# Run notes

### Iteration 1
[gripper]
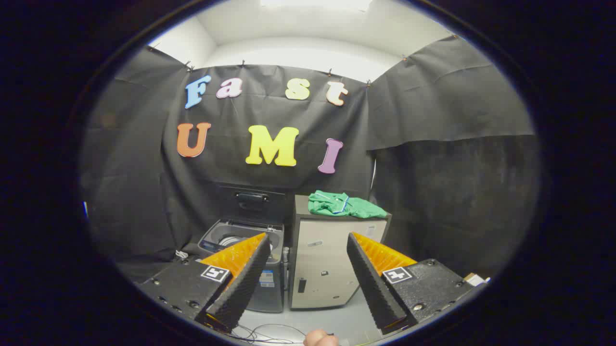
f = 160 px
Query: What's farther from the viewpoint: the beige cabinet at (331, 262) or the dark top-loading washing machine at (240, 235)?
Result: The dark top-loading washing machine

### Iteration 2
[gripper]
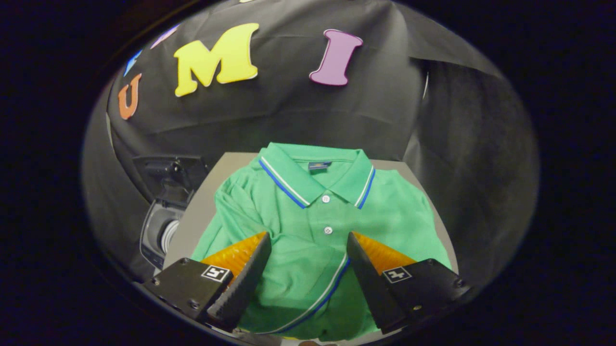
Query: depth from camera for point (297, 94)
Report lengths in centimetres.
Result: ~47.3 cm
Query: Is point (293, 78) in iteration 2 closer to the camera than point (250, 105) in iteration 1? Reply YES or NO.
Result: YES

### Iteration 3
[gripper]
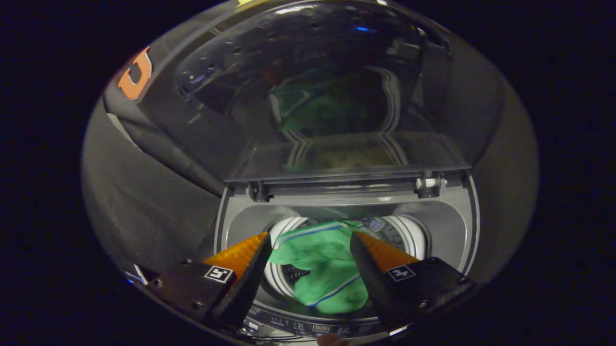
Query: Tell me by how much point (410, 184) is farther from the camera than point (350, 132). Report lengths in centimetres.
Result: ~2.3 cm
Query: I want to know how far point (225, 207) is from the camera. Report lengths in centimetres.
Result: ~22.0 cm
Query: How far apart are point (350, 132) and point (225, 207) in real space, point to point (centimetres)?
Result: ~22.2 cm
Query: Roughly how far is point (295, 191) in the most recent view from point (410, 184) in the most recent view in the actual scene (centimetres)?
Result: ~15.0 cm
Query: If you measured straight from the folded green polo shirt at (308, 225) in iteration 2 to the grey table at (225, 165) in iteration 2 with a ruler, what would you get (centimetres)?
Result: ~19.8 cm

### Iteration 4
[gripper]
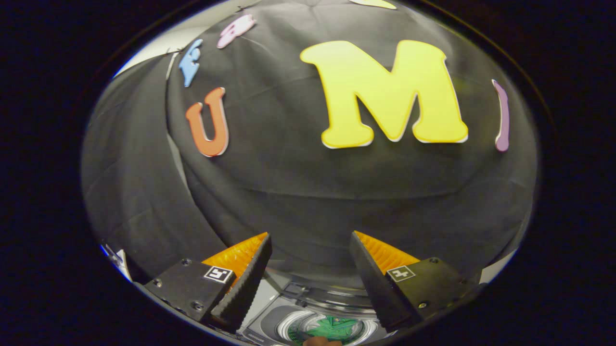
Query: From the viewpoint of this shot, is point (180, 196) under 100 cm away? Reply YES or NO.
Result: YES
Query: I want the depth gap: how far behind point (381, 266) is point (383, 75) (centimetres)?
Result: ~16.7 cm
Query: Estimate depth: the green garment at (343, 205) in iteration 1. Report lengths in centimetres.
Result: ~61.4 cm

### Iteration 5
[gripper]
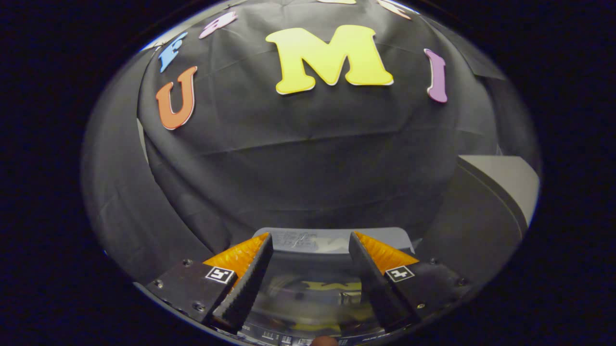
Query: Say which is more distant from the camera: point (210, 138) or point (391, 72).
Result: Point (210, 138)
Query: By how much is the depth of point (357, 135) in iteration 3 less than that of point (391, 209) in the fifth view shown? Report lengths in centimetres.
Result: 46.2 cm
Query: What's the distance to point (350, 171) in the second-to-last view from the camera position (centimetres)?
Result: ~39.2 cm
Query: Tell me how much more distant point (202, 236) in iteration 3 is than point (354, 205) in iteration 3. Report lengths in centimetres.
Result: ~67.4 cm
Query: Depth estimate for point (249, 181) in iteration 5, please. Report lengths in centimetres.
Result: ~57.9 cm
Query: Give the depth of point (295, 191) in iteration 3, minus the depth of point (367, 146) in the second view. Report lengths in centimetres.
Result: -42.9 cm
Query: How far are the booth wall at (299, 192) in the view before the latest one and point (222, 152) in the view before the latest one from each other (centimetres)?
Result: ~35.1 cm
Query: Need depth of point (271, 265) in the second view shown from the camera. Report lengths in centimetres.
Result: ~10.9 cm
